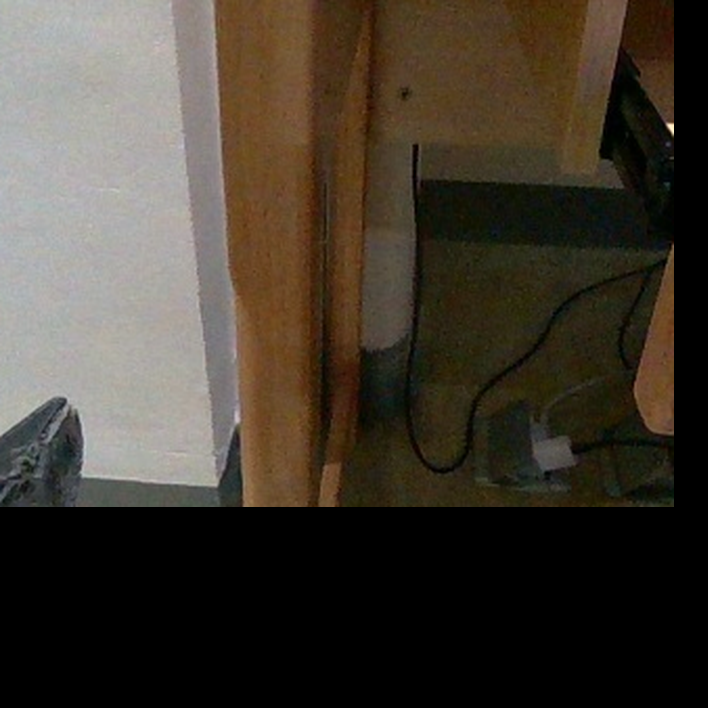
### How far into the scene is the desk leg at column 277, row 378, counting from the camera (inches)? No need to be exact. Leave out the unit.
16

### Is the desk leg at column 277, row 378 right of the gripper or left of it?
left

